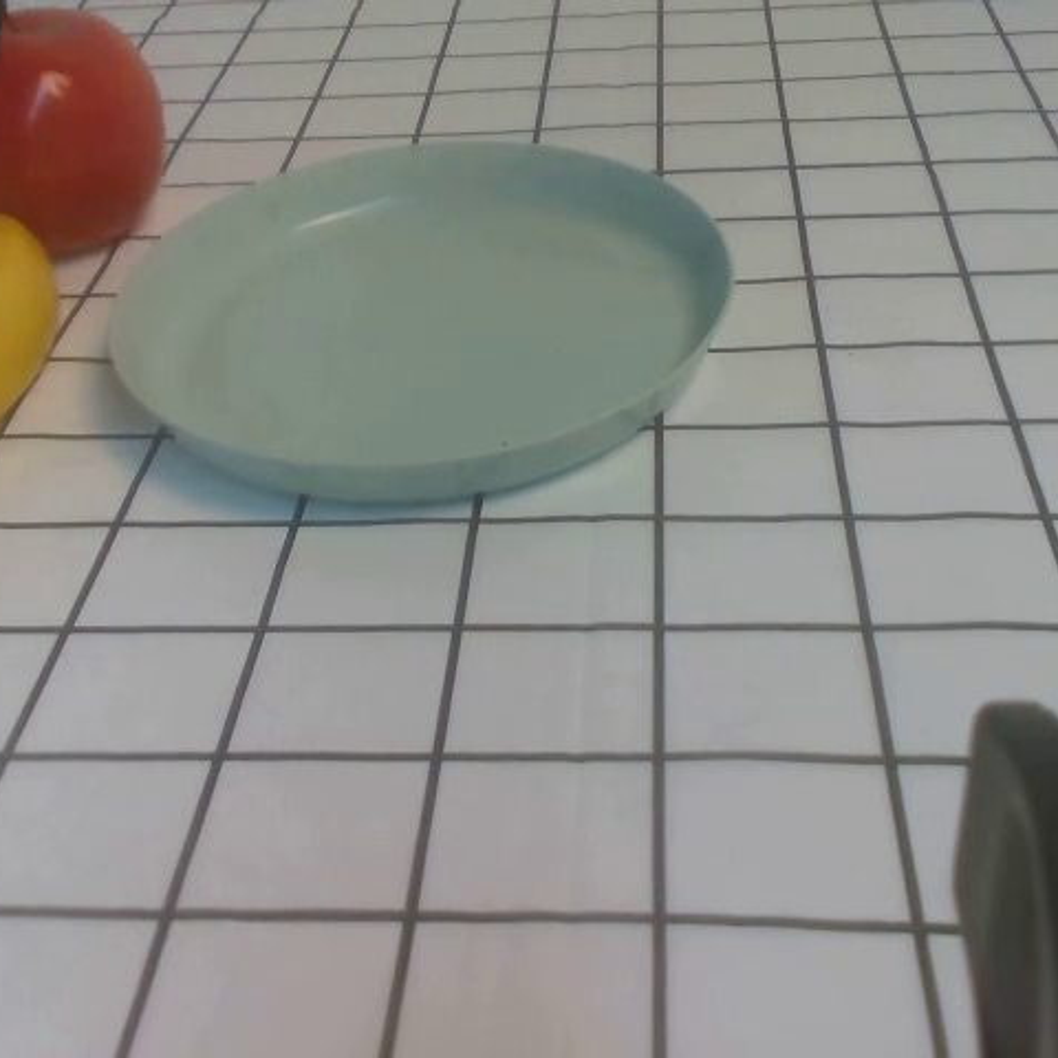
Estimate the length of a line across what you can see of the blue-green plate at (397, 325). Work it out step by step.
Physical size: about 18.1 cm
Edges: (111, 345), (726, 301)
Apparent size = sqrt((726 - 111)^2 + (345 - 301)^2) = 617 px
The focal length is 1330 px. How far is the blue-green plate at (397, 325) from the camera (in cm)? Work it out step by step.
Depth = focal length * physical size / apparent size = 1330 * 18.1 / 617 = 39.0 cm
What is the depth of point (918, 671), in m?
0.30
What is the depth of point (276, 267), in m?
0.45
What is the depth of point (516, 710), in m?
0.30
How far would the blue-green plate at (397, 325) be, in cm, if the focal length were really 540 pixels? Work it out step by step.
Depth = focal length * physical size / apparent size = 540 * 18.1 / 617 = 15.8 cm
